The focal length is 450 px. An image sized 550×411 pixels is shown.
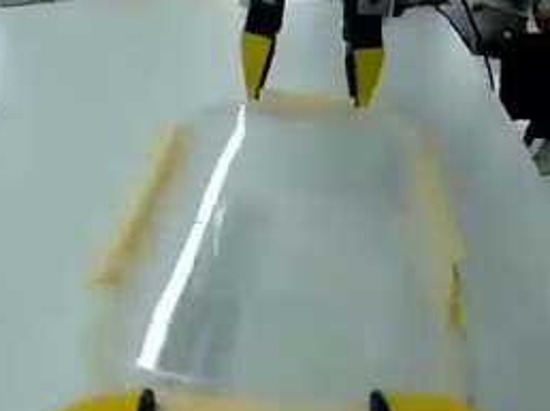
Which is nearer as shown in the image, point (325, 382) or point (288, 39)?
point (325, 382)

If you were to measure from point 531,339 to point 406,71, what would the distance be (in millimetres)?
357

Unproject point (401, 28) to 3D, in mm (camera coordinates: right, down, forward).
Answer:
(190, -259, 612)

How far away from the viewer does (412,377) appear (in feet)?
0.64

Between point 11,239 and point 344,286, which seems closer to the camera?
point 344,286

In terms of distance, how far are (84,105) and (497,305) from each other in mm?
410

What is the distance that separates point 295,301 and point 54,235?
0.17 m

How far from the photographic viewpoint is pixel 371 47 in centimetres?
27.8

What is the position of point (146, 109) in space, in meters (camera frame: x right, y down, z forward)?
(-0.124, -0.092, 0.414)

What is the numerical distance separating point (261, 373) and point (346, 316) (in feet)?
0.17

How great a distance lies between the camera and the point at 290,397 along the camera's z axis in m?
0.18

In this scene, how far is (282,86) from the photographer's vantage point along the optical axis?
0.45m

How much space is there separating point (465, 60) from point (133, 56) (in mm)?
428

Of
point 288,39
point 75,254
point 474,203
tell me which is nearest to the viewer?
point 75,254

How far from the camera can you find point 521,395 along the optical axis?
0.655 feet

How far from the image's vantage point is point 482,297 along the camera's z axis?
0.826ft

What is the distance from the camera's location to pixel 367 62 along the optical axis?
27.9 cm

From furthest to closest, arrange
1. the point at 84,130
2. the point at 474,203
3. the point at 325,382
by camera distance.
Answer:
the point at 84,130 → the point at 474,203 → the point at 325,382

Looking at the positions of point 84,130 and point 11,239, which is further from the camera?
point 84,130

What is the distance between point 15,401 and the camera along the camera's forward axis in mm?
192

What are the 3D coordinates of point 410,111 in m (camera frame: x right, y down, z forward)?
(0.133, -0.090, 0.420)

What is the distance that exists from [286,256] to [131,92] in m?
0.29

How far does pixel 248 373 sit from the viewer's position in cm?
19.5
